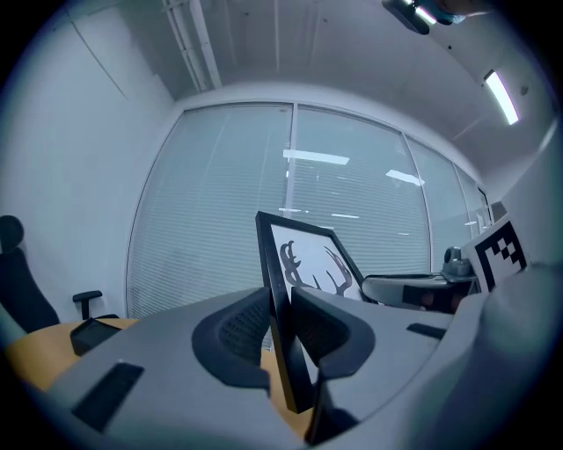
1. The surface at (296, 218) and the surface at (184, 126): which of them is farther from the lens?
The surface at (184, 126).
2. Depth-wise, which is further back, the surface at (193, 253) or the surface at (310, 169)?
The surface at (310, 169).
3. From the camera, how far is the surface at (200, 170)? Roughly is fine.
32 inches.
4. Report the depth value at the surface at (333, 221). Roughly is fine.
30 inches.
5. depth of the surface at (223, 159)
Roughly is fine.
33 inches.
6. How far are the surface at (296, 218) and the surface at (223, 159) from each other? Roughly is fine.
26 inches.
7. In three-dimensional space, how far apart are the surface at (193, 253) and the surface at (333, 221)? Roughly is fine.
34 inches.
